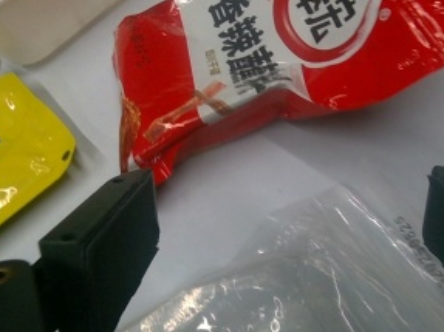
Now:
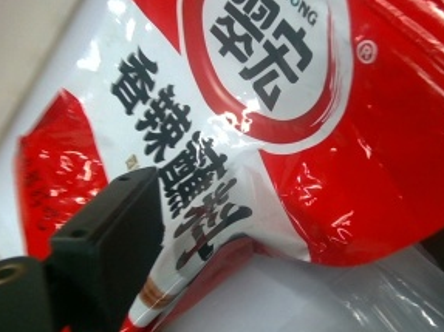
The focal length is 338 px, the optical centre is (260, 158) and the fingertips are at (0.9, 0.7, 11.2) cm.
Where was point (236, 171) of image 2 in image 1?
[283, 72]
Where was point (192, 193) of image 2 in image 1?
[249, 75]
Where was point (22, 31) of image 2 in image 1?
out of view
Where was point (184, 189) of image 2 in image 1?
[244, 73]
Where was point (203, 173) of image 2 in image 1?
[259, 69]
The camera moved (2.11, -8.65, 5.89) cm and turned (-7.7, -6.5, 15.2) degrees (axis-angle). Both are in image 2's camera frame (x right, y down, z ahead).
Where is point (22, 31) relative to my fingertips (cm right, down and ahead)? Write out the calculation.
Same point in image 1: out of view, so can't triangulate
Estimated depth ~ 19.6 cm
Right of the camera ~ -14.0 cm
Down from the camera ~ -7.5 cm
Offset = (right, down, depth) - fingertips = (-14.0, -7.5, 19.6) - (0.9, 0.7, 11.2) = (-14.9, -8.2, 8.4) cm
If I closed now, would that point be between the fingertips? no
